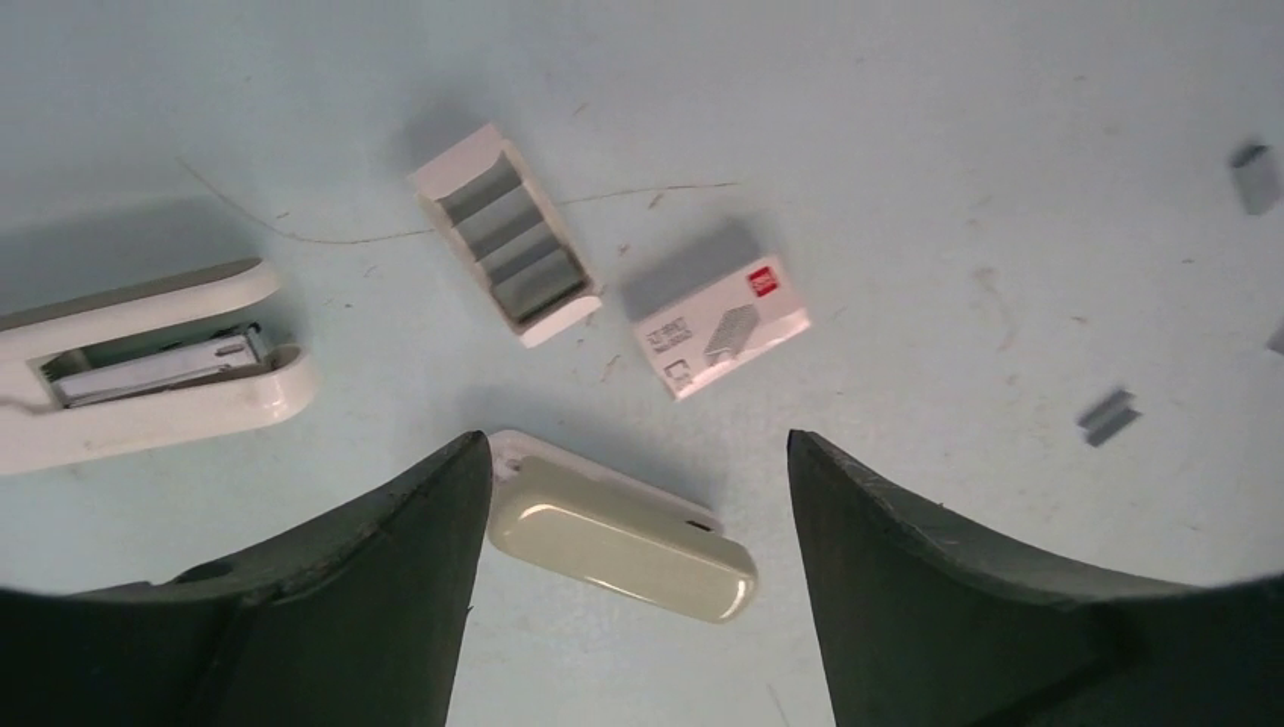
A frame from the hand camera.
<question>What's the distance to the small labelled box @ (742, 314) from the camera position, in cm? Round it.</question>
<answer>22</answer>
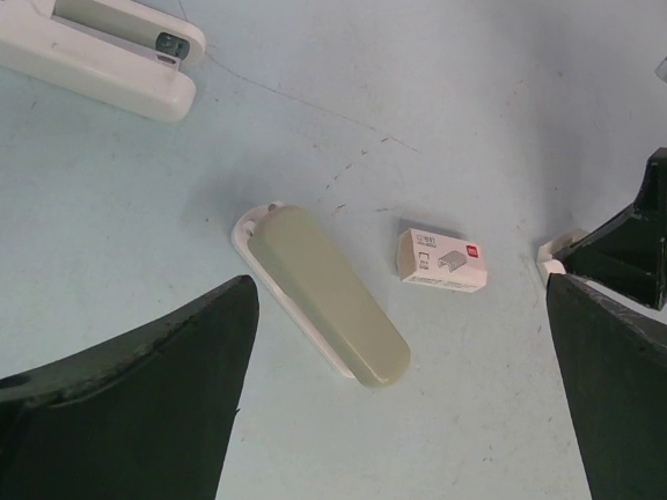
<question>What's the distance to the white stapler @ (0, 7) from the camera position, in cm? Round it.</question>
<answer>20</answer>
